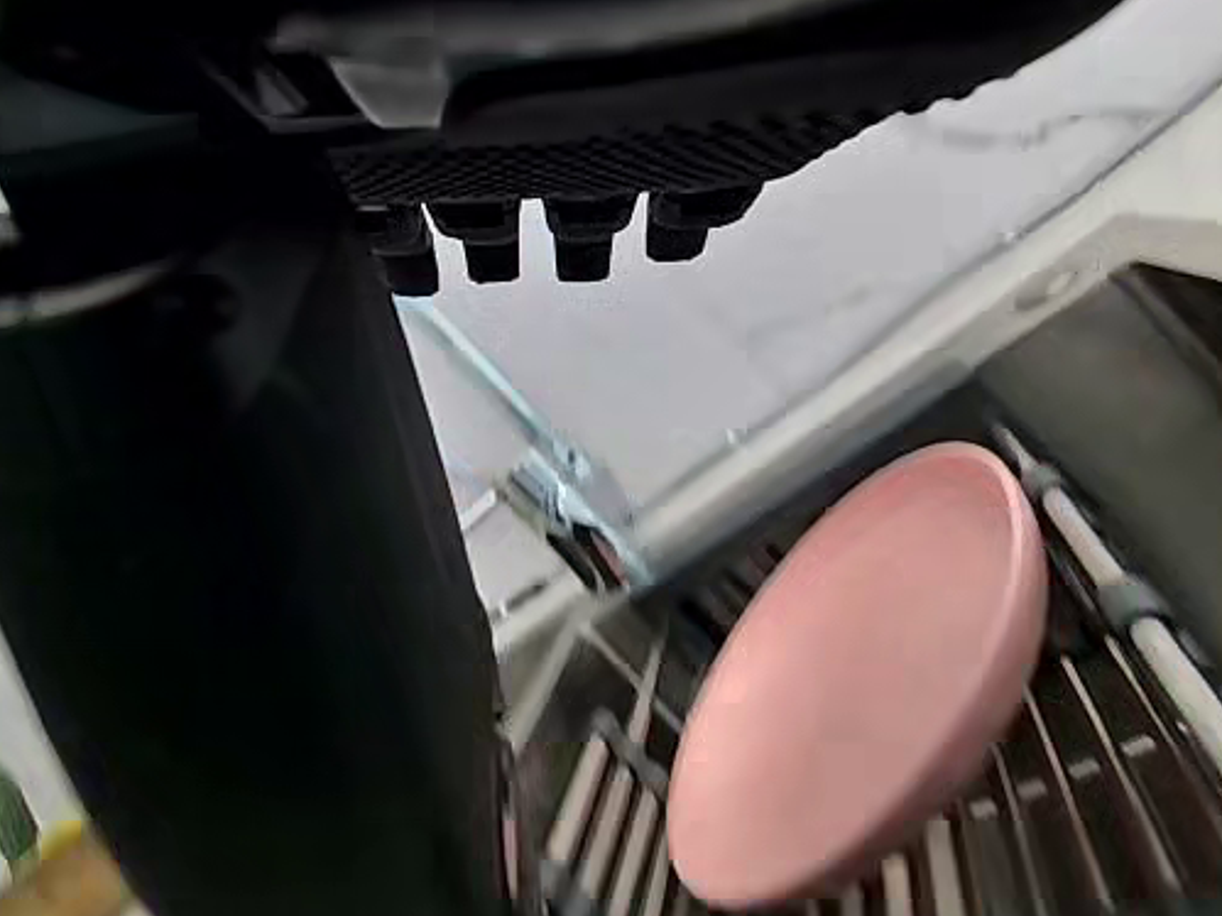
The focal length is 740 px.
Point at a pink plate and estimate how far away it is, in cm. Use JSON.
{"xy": [863, 689], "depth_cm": 26.2}
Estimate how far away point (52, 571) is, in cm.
4.7
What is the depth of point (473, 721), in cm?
6.9
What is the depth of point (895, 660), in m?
0.255
